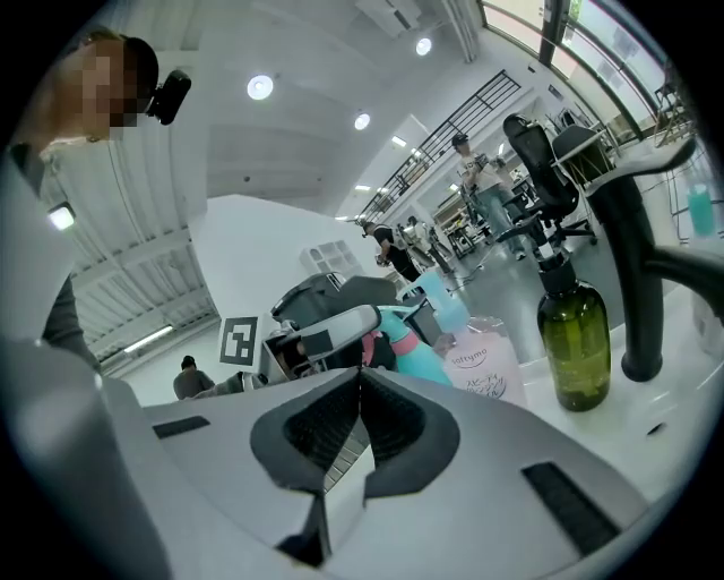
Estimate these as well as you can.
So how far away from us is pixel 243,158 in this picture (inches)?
The distance from the camera to pixel 243,158 is 128.5 in.
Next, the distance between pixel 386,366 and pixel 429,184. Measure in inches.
A string stretched from pixel 386,366 to pixel 429,184 would measure 191.8 in.
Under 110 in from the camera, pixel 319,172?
no
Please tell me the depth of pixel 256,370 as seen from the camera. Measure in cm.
Seen from the camera, pixel 256,370 lies at a depth of 13.7 cm.
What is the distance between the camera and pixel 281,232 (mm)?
Pixel 281,232 sits 2640 mm from the camera.
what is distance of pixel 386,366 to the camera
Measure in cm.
In this image, the depth of pixel 386,366 is roughly 125.2 cm.
